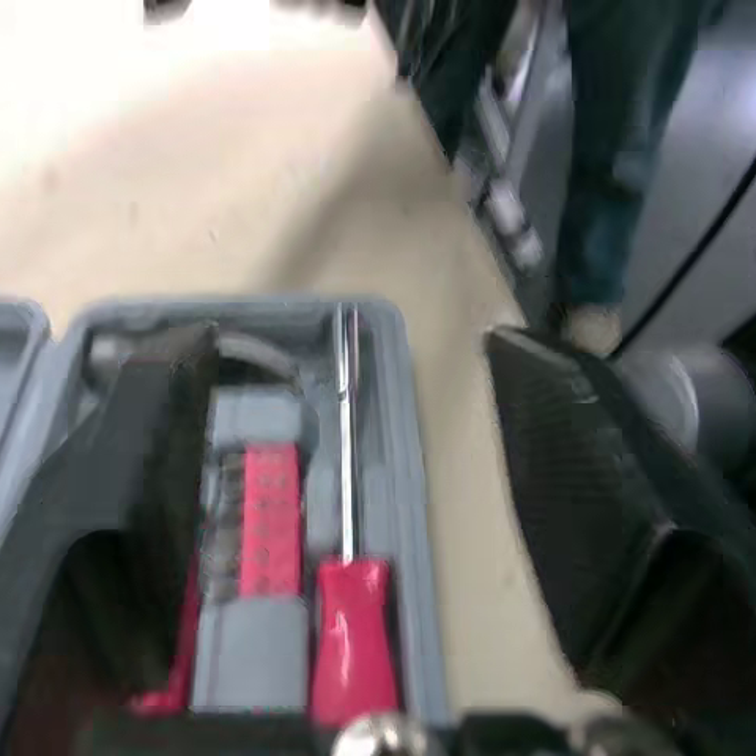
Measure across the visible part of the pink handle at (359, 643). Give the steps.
True span ≈ 1.7 cm
Opposite edges: (318, 643), (388, 643)
Span in the image = 388 − 318 = 70 px
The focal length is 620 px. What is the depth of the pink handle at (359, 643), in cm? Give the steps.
Distance = focal length × true span / span in the image = 620 × 1.7 / 70 = 15.1 cm
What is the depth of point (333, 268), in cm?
27.7
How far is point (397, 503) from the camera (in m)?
0.179
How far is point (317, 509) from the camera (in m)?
0.181
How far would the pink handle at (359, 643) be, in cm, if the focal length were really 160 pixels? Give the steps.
Distance = focal length × true span / span in the image = 160 × 1.7 / 70 = 3.9 cm
